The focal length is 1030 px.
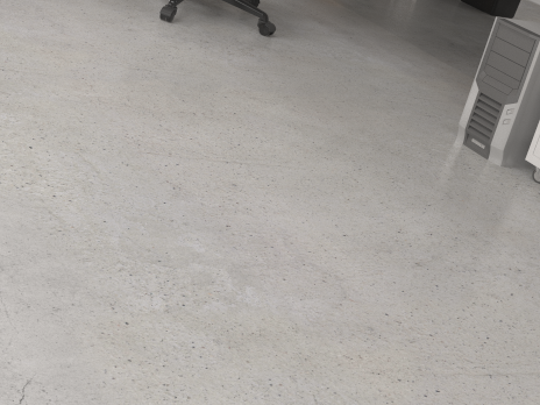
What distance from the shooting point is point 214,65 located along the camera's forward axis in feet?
11.9

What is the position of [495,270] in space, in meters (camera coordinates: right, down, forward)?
(0.57, 0.17, 2.66)

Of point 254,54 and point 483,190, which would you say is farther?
point 254,54

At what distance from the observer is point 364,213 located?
2.76 m

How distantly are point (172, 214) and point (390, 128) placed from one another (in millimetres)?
1297

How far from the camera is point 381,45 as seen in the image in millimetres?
4638

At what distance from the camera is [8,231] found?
2.14 meters

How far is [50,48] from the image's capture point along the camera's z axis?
10.8 feet

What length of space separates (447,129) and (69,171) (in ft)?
5.45

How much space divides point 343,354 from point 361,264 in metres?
0.43

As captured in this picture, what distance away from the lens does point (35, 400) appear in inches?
65.9

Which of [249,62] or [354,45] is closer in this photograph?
[249,62]

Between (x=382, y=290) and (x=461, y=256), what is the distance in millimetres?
390

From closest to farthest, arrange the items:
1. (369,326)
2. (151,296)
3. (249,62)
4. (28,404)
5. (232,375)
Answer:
(28,404)
(232,375)
(151,296)
(369,326)
(249,62)

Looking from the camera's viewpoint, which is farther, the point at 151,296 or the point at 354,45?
the point at 354,45

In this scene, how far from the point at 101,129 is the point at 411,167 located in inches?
39.2

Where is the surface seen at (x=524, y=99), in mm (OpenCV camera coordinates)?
(834, -338, 3378)

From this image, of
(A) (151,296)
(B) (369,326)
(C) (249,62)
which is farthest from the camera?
(C) (249,62)

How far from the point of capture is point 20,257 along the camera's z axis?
205 centimetres

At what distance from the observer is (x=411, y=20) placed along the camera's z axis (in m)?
5.39

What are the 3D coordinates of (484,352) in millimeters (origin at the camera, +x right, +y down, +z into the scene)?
(453, 311, 2248)

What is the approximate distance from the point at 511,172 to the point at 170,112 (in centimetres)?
117

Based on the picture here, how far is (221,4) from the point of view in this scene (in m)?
4.53
